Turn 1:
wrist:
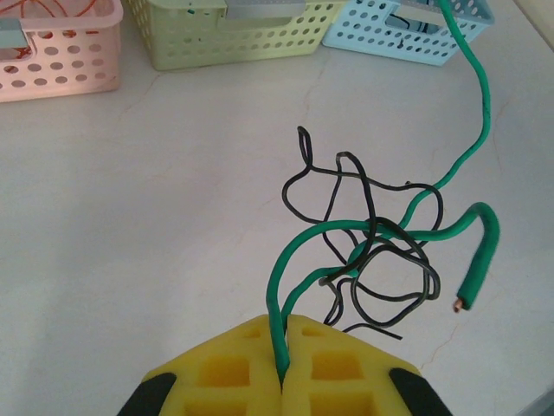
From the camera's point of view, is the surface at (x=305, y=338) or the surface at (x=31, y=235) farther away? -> Farther: the surface at (x=31, y=235)
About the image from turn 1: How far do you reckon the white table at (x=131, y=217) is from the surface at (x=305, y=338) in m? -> That's roughly 0.228m.
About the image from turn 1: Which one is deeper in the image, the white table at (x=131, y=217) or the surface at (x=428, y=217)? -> Farther: the surface at (x=428, y=217)
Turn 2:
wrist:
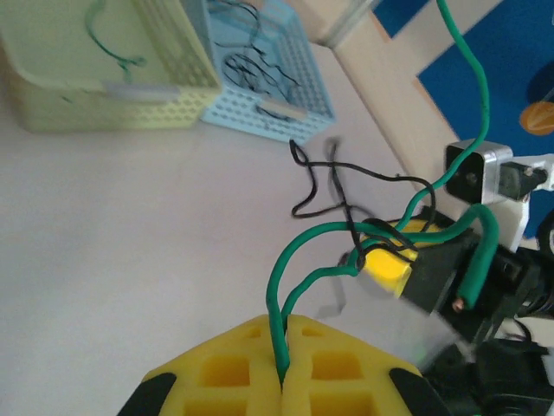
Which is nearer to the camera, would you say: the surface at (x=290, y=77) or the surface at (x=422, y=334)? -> The surface at (x=422, y=334) is in front.
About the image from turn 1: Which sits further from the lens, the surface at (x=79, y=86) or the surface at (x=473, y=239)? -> It's the surface at (x=473, y=239).
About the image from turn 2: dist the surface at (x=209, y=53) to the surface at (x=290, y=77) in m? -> It's about 0.213m.
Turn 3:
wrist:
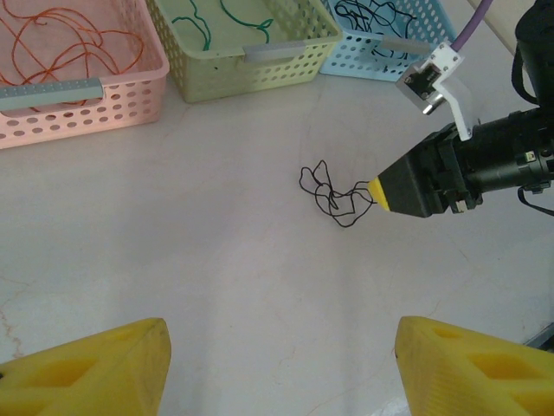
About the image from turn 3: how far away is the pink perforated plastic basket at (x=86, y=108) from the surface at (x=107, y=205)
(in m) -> My estimate is 0.094m.
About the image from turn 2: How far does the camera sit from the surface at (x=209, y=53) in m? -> Roughly 0.449m from the viewpoint.
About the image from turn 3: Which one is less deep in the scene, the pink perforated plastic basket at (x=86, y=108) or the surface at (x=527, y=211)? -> The pink perforated plastic basket at (x=86, y=108) is closer.
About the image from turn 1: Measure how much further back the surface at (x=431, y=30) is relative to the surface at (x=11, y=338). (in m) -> About 0.200m.
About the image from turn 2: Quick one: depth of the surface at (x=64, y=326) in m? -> It's roughly 0.280m from the lens.
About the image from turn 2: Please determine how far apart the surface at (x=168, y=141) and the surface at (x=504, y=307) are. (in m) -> It comes to 0.389m.
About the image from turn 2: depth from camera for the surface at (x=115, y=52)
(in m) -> The camera is 0.452m from the surface at (x=115, y=52).
